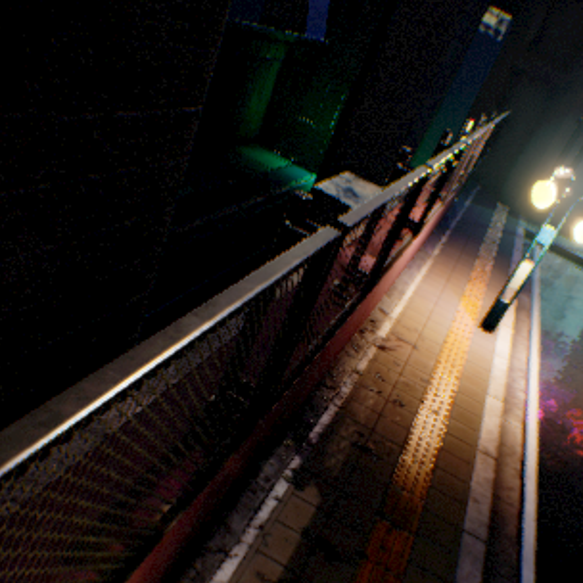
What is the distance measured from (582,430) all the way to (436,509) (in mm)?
4014

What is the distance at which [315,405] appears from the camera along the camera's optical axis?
223 inches

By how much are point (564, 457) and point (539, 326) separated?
4397 millimetres

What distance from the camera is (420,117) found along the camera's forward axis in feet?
51.1

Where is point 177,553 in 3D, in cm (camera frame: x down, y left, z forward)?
(149, 64, 327)

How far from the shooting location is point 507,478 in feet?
20.3

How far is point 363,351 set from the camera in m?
7.05

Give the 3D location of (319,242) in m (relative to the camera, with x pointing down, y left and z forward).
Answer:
(-0.17, -0.12, 2.53)

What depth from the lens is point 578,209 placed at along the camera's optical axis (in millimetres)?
18381

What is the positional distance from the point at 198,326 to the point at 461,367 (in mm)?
6661

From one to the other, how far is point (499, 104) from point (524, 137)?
66.7 inches

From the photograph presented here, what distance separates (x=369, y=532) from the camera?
4.42m

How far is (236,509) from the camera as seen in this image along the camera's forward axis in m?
4.10

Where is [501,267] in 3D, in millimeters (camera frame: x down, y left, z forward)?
(-375, -4336, 12831)

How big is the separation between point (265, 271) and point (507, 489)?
5.02m

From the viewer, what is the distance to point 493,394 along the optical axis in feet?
24.3

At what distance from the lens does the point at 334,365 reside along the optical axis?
21.2 feet

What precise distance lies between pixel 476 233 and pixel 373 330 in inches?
312
